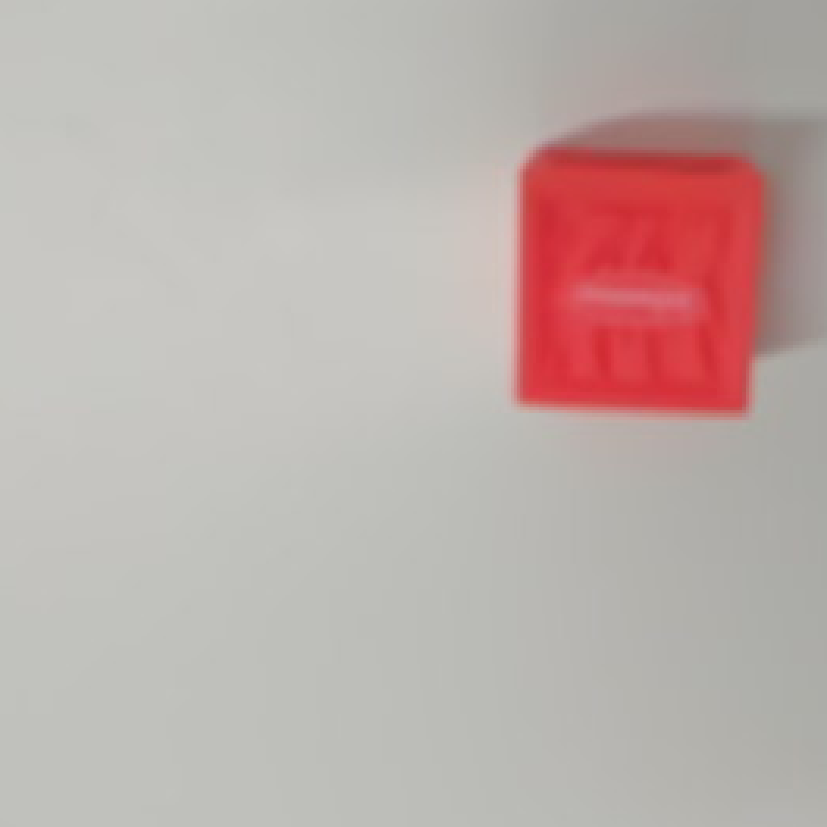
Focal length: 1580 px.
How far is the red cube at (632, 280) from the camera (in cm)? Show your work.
Physical size ≈ 5.2 cm
Edge pixels: (523, 276), (755, 286)
Apparent size = √((755 - 523)² + (286 - 276)²) = 232 px
Distance from the camera = focal length × physical size / apparent size = 1580 × 5.2 / 232 = 35.4 cm
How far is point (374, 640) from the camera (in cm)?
43.6
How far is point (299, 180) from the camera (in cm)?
40.1
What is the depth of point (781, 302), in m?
0.407
